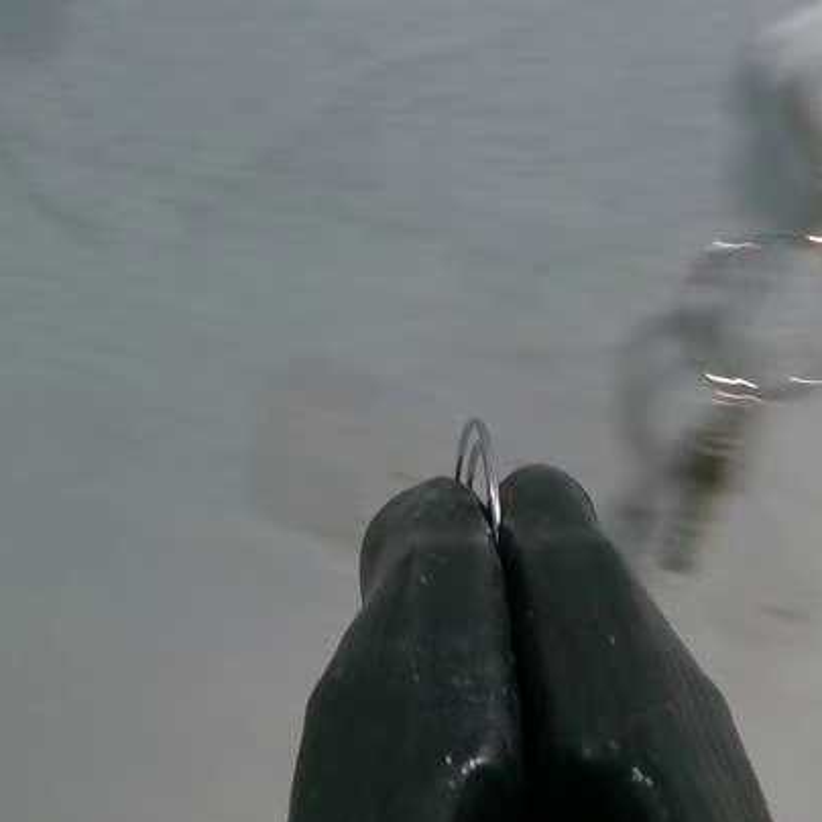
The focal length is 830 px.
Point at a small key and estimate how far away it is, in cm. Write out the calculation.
Pixel: (711, 456)
Endpoints: (674, 569), (731, 398)
Apparent size = √((731 - 674)² + (569 - 398)²) = 180 px
Physical size ≈ 5.0 cm
Depth = focal length · physical size / apparent size = 830 · 5.0 / 180 = 23.1 cm
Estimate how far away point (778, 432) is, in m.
0.215
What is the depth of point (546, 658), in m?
0.065
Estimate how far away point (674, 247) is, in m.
0.208
